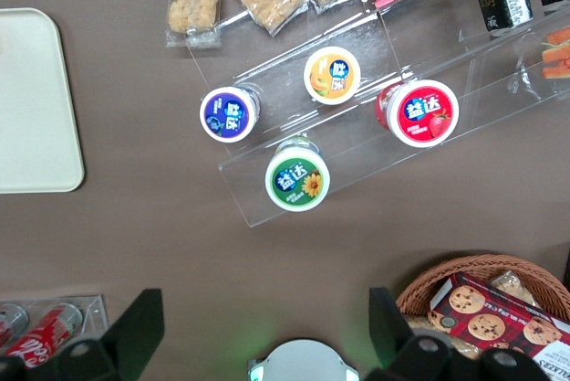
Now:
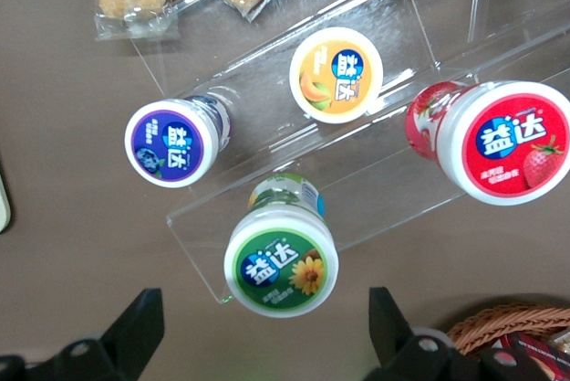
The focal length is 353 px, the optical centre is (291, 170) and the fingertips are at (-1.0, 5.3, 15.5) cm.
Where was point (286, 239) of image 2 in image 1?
[301, 162]
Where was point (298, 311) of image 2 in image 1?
[306, 206]
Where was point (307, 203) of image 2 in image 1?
[312, 150]
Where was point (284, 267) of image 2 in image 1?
[299, 179]
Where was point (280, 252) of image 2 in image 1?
[297, 170]
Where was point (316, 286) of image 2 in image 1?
[317, 191]
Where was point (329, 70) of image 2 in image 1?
[328, 72]
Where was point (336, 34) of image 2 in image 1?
[333, 50]
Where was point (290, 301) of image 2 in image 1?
[301, 201]
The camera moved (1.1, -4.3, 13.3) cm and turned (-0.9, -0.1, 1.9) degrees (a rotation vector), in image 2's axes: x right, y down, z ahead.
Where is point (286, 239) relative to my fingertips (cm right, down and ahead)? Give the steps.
Match in image 1: (301, 162)
Lens distortion: small
Corrected for the turn = (301, 162) rotated by (0.9, 0.1, -1.9) degrees = (301, 156)
Disparity in y = 156 − 239 = -83 px
Pixels from centre = 156 − 170 = -14 px
Depth = (focal length × move down − pixels from centre × move ahead) / disparity = (353 × (-4.3) − (-14) × 13.3) / (-83) = (-1517.9 − (-186.2)) / (-83) = -1331.7 / (-83) = 16.0 cm
Right of the camera = (x − centre x) × depth / focal length = (286 − 291) × 16.0 / 353 = -0.2 cm
Down from the camera = (y − centre y) × depth / focal length = (239 − 170) × 16.0 / 353 = 3.1 cm
Offset = (right, down, depth) − fingertips = (-0.2, 3.1, 16.0) − (-1.0, 5.3, 15.5) = (0.8, -2.2, 0.5) cm
Would the fingertips close on that exact spot? no
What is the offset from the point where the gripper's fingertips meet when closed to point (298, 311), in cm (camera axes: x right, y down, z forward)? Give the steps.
Match in image 1: (306, 206)
Lens distortion: small
Corrected for the turn = (306, 206) rotated by (0.9, 0.1, -1.9) degrees = (308, 200)
Disparity in y = 200 − 311 = -111 px
Pixels from centre = 200 − 170 = 30 px
Depth = (focal length × move down − pixels from centre × move ahead) / disparity = (353 × (-4.3) − 30 × 13.3) / (-111) = (-1517.9 − 399) / (-111) = -1916.9 / (-111) = 17.3 cm
Right of the camera = (x − centre x) × depth / focal length = (298 − 291) × 17.3 / 353 = 0.3 cm
Down from the camera = (y − centre y) × depth / focal length = (311 − 170) × 17.3 / 353 = 6.9 cm
Offset = (right, down, depth) − fingertips = (0.3, 6.9, 17.3) − (-1.0, 5.3, 15.5) = (1.3, 1.6, 1.8) cm
Would the fingertips close on that exact spot? no
